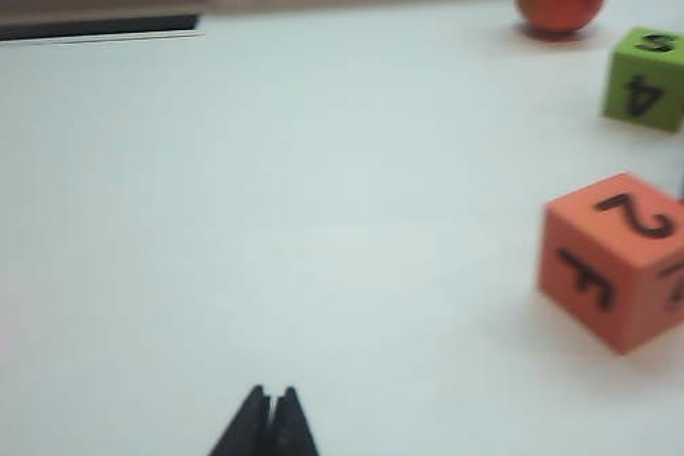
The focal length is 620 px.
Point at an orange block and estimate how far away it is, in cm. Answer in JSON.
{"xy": [627, 259], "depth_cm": 24.4}
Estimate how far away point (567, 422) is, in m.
0.24
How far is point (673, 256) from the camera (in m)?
0.25
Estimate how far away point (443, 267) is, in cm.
32.2
